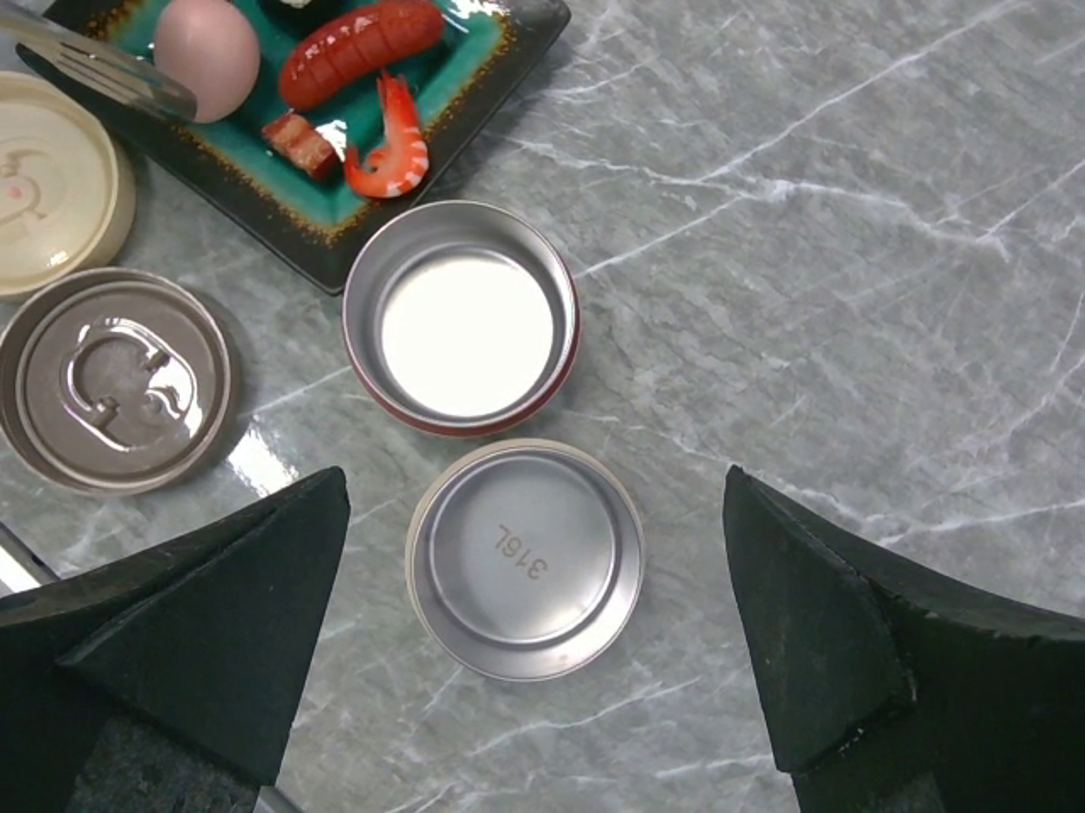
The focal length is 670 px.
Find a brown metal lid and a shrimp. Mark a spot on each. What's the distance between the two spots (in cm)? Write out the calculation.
Brown metal lid: pixel (116, 381), depth ≈ 34.7 cm
Shrimp: pixel (390, 144), depth ≈ 34.7 cm
Offset in the image plane ≈ 19.1 cm
Depth offset = 34.7 - 34.7 = 0.0 cm
Straight-line distance = sqrt(offset in the image plane^2 + depth offset^2) = sqrt(19.1^2 + 0.0^2) = 19.1 cm
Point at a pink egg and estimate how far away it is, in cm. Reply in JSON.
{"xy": [207, 51], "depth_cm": 32.3}
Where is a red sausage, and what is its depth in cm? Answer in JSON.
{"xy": [360, 43], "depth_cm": 34.1}
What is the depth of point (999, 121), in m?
0.411
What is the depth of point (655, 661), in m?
0.368
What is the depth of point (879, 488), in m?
0.387
